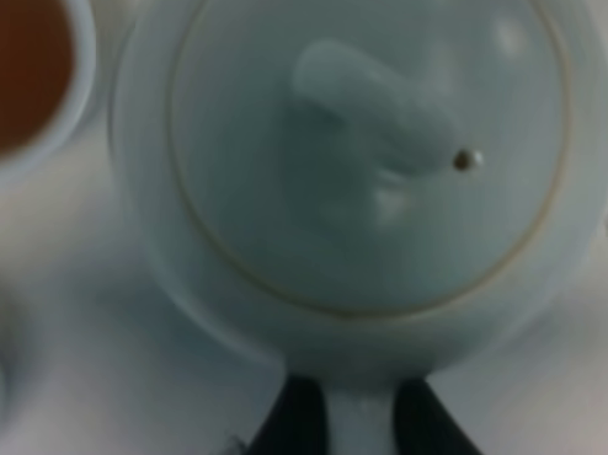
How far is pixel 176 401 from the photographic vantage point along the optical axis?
0.197 metres

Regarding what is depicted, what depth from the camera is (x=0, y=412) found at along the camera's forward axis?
0.198m

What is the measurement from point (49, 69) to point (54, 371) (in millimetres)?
78

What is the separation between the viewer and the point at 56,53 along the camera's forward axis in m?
0.179

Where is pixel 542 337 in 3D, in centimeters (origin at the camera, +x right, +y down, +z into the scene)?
(5.9, 2.7, 18.4)

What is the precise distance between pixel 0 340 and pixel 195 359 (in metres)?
0.051

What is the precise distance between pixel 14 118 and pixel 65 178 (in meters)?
0.024

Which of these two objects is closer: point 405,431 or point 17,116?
point 405,431

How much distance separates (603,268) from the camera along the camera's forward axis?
18.0cm

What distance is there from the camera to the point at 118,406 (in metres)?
0.199

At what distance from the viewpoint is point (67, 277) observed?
0.196m

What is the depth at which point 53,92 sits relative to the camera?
0.177 metres

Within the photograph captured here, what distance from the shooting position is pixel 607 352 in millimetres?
182

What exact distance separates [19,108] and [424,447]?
126 millimetres

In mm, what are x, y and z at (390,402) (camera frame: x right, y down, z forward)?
(13, 25, 109)

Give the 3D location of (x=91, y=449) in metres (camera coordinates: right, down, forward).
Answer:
(-0.055, 0.058, 0.201)

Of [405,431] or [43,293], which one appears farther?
[43,293]

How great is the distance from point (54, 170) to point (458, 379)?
4.51 inches

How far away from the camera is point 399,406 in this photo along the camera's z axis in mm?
106
